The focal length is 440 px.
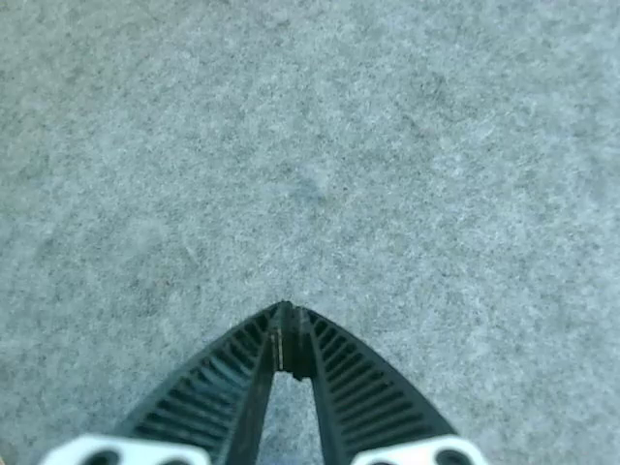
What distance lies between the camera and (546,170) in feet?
0.555

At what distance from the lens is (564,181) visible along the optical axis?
166 millimetres

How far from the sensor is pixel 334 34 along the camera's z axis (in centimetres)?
21.5

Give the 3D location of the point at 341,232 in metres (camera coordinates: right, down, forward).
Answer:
(0.008, 0.000, 0.175)

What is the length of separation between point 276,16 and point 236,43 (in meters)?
0.025

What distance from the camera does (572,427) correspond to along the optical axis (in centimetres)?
13.5

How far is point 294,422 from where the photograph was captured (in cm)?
15.0

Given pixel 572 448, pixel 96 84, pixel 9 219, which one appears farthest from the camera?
pixel 96 84

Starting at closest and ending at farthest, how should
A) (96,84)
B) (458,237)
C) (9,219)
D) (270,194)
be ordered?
(458,237) → (270,194) → (9,219) → (96,84)

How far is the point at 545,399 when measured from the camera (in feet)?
0.458

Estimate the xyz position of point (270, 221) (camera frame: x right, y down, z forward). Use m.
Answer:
(-0.021, -0.005, 0.182)

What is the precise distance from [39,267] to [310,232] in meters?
0.122

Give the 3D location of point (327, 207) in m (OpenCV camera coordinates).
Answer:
(0.003, -0.010, 0.180)

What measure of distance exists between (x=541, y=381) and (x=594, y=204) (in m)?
0.068

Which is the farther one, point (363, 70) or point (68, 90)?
point (68, 90)

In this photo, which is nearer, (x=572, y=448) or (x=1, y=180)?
(x=572, y=448)

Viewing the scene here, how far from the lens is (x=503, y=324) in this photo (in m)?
0.151

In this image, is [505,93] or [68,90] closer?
[505,93]

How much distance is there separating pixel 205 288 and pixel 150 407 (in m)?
0.093

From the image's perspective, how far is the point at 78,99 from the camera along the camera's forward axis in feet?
0.751

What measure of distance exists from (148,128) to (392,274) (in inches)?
5.44

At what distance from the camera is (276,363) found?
0.115 meters

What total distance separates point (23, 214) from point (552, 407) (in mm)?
232
